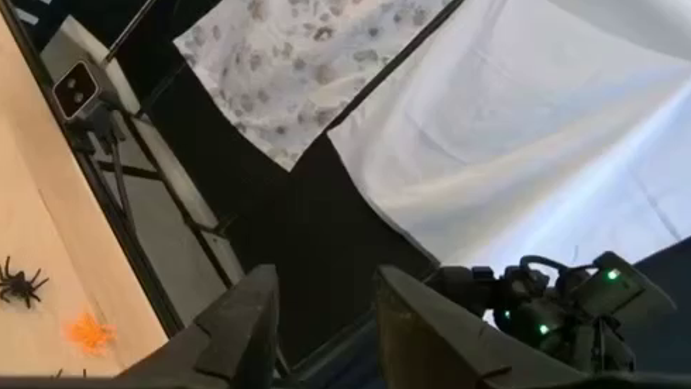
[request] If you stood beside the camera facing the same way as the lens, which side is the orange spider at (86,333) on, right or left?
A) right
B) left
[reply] B) left
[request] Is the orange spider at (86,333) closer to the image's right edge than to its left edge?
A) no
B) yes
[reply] A) no
